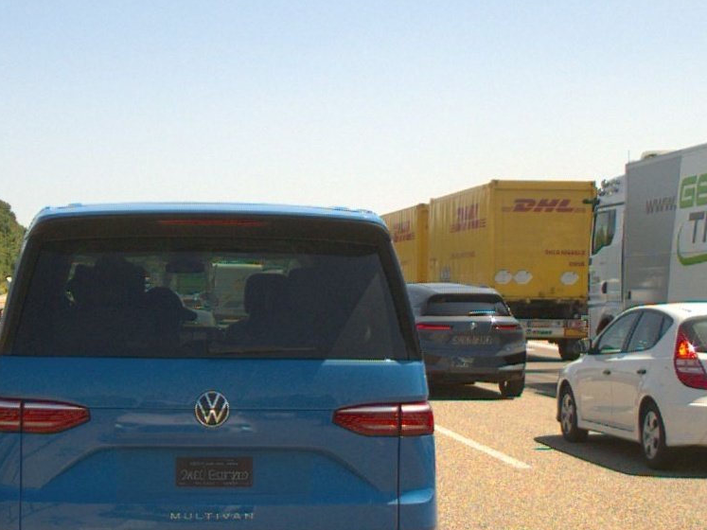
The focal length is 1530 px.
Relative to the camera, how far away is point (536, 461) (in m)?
14.8

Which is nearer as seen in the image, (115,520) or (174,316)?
(115,520)

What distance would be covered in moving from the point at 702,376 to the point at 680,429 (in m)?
0.49

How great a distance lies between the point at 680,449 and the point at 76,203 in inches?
368

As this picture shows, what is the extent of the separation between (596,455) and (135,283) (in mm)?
10334

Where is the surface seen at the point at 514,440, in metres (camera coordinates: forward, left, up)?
(16.92, -1.73, -1.82)

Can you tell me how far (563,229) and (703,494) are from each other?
80.0 feet

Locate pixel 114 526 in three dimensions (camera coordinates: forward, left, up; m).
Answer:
(5.52, 0.87, -0.91)

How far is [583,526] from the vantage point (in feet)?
34.5

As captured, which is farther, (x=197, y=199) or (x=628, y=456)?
(x=628, y=456)

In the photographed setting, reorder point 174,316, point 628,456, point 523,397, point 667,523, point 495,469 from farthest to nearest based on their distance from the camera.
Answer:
point 523,397, point 628,456, point 495,469, point 667,523, point 174,316

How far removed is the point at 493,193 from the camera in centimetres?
3640

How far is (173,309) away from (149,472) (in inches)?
28.3

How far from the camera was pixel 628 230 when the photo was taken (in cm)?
2589

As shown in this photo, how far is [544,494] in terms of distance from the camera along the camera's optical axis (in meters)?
12.2

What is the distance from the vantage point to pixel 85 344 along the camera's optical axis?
571 cm

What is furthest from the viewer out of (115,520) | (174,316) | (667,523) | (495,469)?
(495,469)

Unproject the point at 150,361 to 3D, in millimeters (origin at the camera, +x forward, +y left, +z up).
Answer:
(5543, 739, -335)

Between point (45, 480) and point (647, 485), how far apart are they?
8.35 metres

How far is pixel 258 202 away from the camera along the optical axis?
634 centimetres

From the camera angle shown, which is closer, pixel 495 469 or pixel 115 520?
pixel 115 520

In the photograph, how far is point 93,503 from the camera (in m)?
5.53

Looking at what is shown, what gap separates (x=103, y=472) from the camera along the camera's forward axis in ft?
18.3
